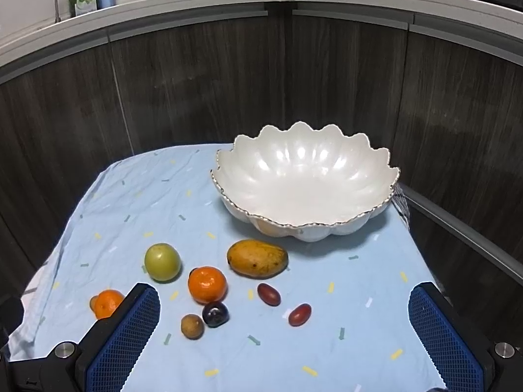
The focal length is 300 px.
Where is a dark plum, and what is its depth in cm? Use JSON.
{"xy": [214, 314], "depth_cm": 30.4}
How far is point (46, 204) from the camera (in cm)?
57.3
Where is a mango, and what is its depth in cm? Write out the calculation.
Location: (257, 257)
Opposite edges: (227, 251), (285, 268)
Apparent span = √((285 − 227)² + (268 − 251)²) = 60 px
Physical span ≈ 7.5 cm
Depth = focal length × physical span ÷ apparent span = 300 × 7.5 ÷ 60 = 37.5 cm
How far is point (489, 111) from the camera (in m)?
0.380
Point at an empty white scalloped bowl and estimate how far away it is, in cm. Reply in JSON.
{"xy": [304, 178], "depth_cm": 54.0}
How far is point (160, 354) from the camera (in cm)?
27.6
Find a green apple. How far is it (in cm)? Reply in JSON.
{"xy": [163, 262], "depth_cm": 34.6}
